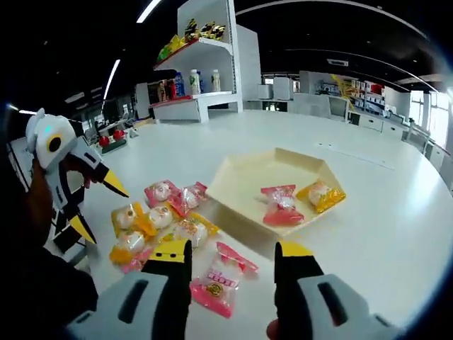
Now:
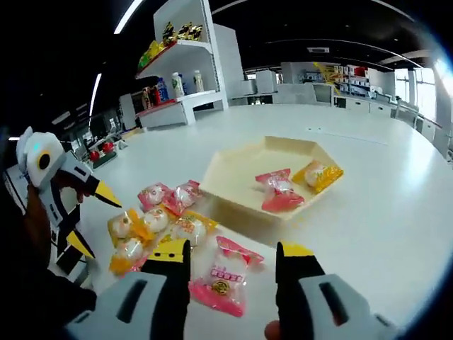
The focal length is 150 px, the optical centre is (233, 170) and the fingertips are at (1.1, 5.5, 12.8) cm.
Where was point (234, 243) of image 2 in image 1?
[232, 250]
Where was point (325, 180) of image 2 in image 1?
[328, 201]
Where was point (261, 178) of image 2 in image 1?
[266, 191]
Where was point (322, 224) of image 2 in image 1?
[318, 243]
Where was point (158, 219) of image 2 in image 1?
[162, 217]
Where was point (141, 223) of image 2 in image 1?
[146, 218]
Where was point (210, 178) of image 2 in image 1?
[218, 184]
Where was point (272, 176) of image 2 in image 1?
[277, 190]
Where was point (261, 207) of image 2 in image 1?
[263, 219]
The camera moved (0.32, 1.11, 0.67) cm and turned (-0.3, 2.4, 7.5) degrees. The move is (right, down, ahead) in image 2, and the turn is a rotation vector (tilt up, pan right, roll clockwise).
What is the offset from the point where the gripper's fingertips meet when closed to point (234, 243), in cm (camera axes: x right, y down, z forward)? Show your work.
Match in image 1: (232, 250)
Lens distortion: small
With the camera's turn undone = (232, 250) rotated by (0.3, -2.4, -7.5) degrees = (236, 249)
Shift in y = 249 - 243 = 6 px, too small to triangulate
Depth by eye: about 12.8 cm
Right of the camera: about 0.1 cm
Down from the camera: about 6.8 cm
From the fingertips = (right, down, depth) - fingertips = (0.1, 6.8, 12.8) - (1.1, 5.5, 12.8) = (-1.0, 1.3, 0.0) cm
Between the fingers? maybe
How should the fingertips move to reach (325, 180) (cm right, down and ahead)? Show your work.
Match in image 1: (328, 201)
Lens distortion: too large to triangulate
Depth by eye: about 15.6 cm
Right of the camera: about 11.2 cm
Down from the camera: about 1.1 cm
From the fingertips = (right, down, depth) - fingertips = (11.2, 1.1, 15.6) - (1.1, 5.5, 12.8) = (10.1, -4.4, 2.8) cm
Between the fingers? no
